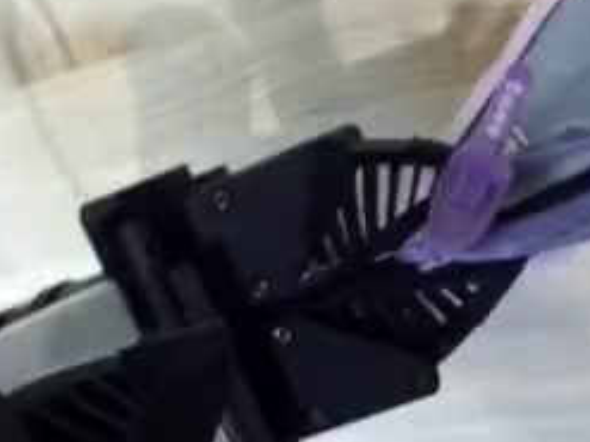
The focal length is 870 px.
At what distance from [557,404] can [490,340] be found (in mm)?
44

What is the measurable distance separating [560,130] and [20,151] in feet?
1.018

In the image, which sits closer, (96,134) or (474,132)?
(474,132)

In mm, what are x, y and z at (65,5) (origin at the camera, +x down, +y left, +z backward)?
(-93, 98, -410)

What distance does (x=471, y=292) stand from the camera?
0.268 metres

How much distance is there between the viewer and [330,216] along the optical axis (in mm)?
266

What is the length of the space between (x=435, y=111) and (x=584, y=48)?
0.101 m

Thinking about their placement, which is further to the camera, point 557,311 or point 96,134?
point 96,134

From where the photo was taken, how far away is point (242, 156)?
403mm

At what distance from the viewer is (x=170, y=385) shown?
0.164 meters

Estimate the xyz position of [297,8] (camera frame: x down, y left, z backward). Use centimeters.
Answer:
(-8.4, -0.2, -35.6)

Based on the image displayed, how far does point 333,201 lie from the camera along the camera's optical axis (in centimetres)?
26.5

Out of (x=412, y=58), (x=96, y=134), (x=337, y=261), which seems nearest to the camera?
(x=337, y=261)

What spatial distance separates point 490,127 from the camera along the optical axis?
25.2 centimetres

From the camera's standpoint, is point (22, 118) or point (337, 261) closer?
point (337, 261)

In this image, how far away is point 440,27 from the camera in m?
0.331

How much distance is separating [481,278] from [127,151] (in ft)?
0.720

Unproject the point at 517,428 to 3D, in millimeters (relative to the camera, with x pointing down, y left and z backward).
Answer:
(99, -106, -402)

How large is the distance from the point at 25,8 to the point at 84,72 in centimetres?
3.7

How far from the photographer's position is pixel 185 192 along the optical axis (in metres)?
0.276

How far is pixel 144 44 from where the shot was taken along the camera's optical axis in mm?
399

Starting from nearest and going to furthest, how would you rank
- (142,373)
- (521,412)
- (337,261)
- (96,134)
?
(142,373) → (337,261) → (521,412) → (96,134)

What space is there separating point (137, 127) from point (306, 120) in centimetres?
9.0
